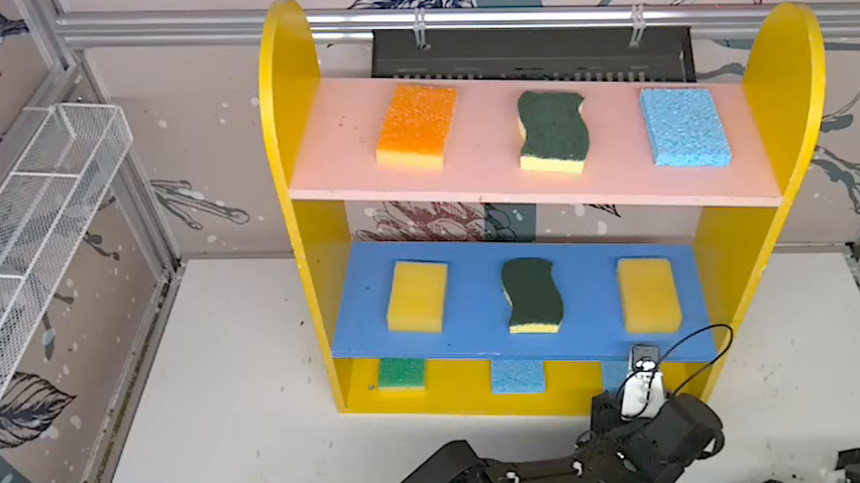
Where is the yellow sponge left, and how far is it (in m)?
(416, 306), 0.945 m
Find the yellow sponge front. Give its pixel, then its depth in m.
(652, 305), 0.943 m
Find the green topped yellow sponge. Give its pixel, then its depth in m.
(397, 373), 1.051 m
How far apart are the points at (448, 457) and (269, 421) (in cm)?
50.3
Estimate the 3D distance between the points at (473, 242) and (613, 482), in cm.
63.2
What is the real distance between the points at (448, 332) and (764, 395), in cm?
47.9
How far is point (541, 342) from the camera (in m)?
0.936
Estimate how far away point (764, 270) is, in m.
0.796
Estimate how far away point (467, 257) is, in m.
1.029
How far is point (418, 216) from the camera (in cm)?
122.5
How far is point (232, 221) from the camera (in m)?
1.229
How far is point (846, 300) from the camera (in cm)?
117.8
